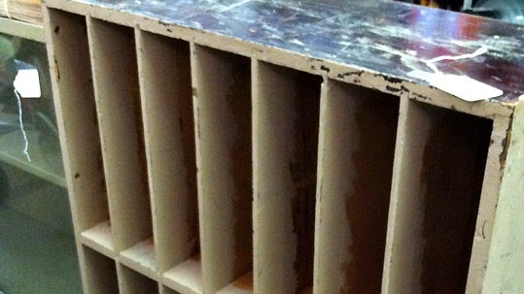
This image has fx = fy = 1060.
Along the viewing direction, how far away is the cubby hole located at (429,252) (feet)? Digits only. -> 4.2
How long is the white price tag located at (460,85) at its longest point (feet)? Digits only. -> 0.3
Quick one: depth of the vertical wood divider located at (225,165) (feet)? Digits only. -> 4.6
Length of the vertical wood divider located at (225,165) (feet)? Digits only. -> 1.0
